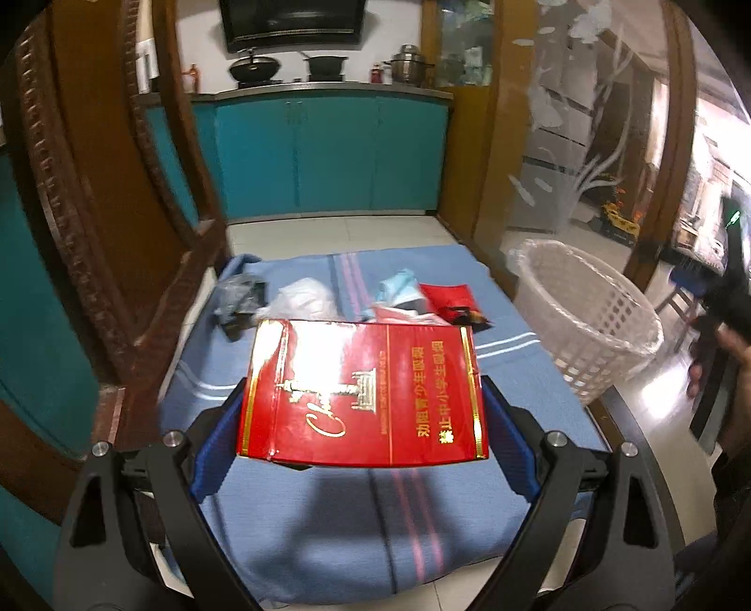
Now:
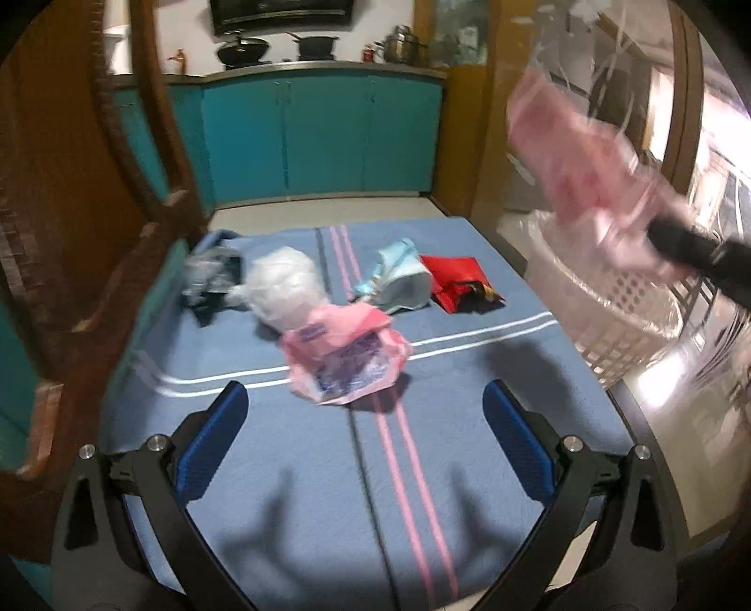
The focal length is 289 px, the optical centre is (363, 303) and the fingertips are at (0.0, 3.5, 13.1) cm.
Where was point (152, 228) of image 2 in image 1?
[188, 256]
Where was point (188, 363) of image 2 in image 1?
[221, 372]
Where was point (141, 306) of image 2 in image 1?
[183, 325]
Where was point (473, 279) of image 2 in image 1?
[464, 305]
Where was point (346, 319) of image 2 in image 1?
[356, 339]
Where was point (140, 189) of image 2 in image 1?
[176, 219]
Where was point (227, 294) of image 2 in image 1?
[254, 315]
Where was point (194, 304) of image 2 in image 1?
[224, 322]
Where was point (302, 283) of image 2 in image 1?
[321, 309]
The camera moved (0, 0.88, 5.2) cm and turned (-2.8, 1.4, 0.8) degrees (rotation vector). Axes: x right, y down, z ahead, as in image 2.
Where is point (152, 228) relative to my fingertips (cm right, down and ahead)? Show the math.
In image 1: (188, 256)
Lens distortion: too large to triangulate
Depth by eye ≈ 20.6 cm
Right of the camera ≈ -19.3 cm
Down from the camera ≈ -6.8 cm
From the fingertips = (right, down, depth) - fingertips = (-19.3, -6.8, 20.6) - (0.0, 3.5, 13.1) = (-19.3, -10.3, 7.5) cm
Between the fingers? no
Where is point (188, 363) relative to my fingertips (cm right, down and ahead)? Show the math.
In image 1: (221, 372)
Lens distortion: too large to triangulate
Depth by eye ≈ 21.7 cm
Right of the camera ≈ -15.4 cm
Down from the camera ≈ 5.3 cm
From the fingertips = (right, down, depth) - fingertips = (-15.4, 5.3, 21.7) - (0.0, 3.5, 13.1) = (-15.4, 1.8, 8.6) cm
Between the fingers? no
